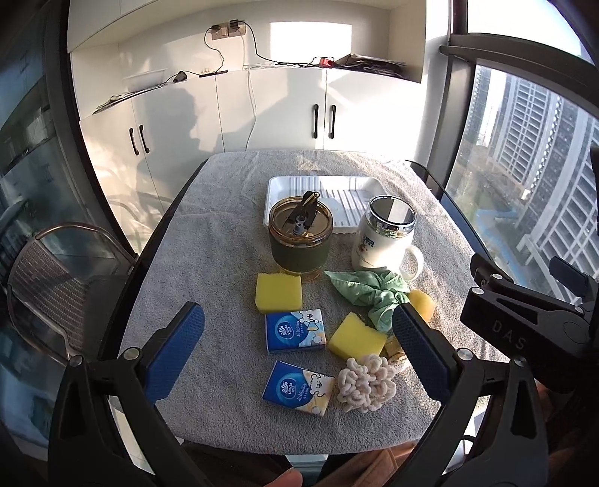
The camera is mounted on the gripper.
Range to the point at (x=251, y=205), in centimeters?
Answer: Maybe 51.4 centimeters.
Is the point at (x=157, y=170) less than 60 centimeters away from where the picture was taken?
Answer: No
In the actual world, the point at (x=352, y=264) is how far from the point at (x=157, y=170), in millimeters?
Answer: Somewhere around 927 millimeters.
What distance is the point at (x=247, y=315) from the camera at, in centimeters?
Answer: Estimated at 32.1 centimeters.
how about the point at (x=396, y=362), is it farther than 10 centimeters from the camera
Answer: Yes
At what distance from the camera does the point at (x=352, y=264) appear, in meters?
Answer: Roughly 0.389 meters from the viewpoint.
